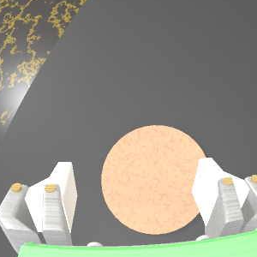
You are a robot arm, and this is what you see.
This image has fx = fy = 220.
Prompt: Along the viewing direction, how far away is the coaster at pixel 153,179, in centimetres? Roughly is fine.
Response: The camera is 20 centimetres from the coaster at pixel 153,179.

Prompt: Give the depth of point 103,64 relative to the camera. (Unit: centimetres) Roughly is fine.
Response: Close to 23 centimetres.

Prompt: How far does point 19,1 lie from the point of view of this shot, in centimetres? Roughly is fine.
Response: Somewhere near 126 centimetres.

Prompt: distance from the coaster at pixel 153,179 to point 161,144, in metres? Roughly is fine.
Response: approx 0.03 metres

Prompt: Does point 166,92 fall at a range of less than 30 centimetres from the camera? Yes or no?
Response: yes

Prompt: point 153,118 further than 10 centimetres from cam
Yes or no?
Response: yes

